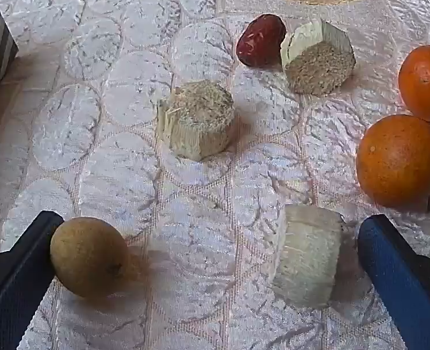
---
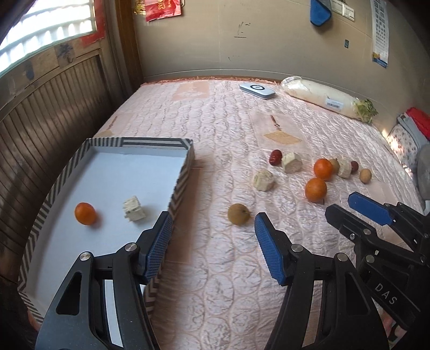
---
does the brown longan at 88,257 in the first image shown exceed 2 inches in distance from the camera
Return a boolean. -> true
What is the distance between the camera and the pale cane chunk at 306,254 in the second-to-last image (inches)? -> 3.5 inches
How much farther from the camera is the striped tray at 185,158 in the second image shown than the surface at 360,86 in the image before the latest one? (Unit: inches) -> 2.1 inches
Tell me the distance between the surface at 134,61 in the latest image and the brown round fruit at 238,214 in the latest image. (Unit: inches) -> 30.6 inches
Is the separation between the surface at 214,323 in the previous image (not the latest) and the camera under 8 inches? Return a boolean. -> true
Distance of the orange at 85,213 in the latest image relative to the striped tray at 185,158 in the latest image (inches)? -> 6.0 inches
